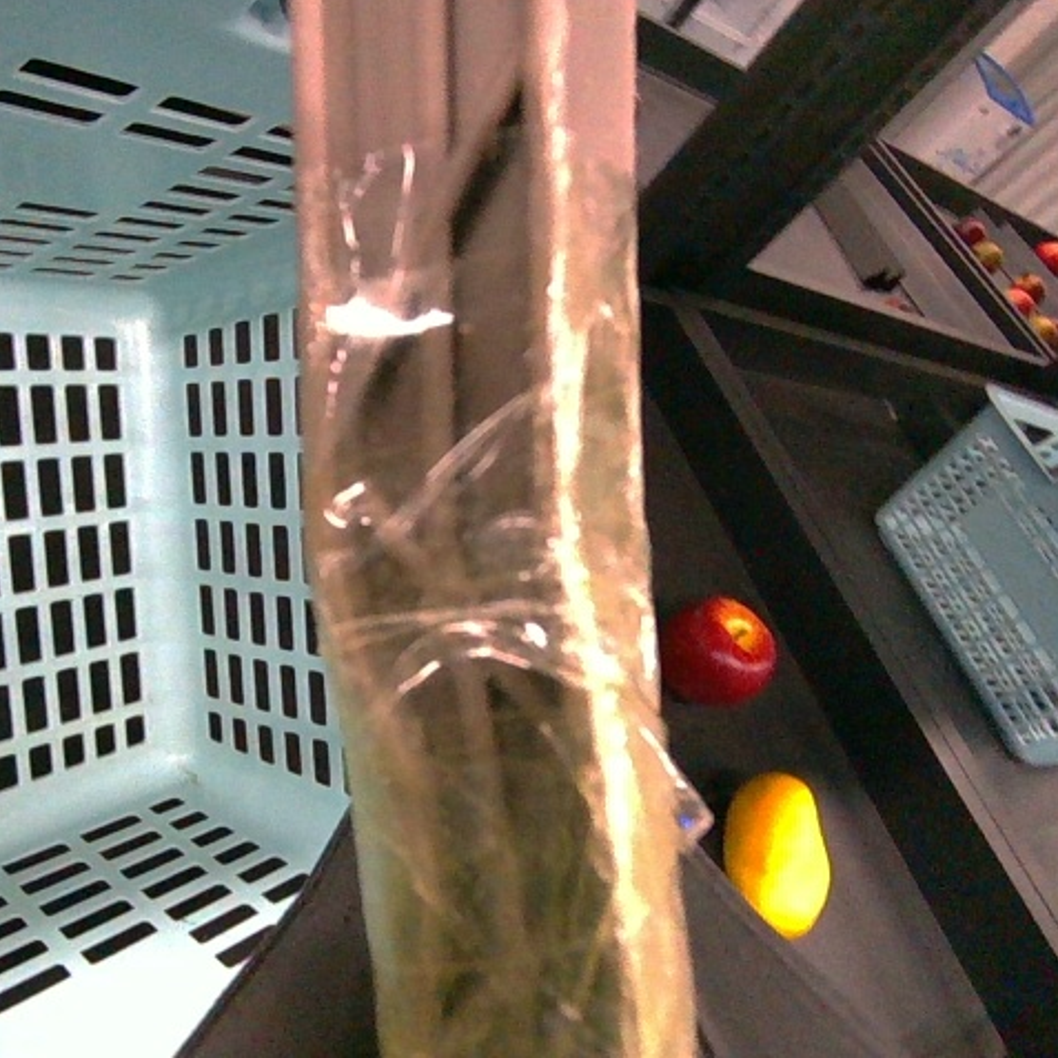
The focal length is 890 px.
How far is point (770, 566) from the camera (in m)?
0.824
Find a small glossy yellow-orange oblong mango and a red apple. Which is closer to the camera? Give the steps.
Small glossy yellow-orange oblong mango: at (777, 850), depth ~ 59.2 cm
Red apple: at (717, 650), depth ~ 66.2 cm
Comparison: 59.2 < 66.2
Closer to the camera: small glossy yellow-orange oblong mango
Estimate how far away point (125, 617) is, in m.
0.352
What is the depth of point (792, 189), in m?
0.918
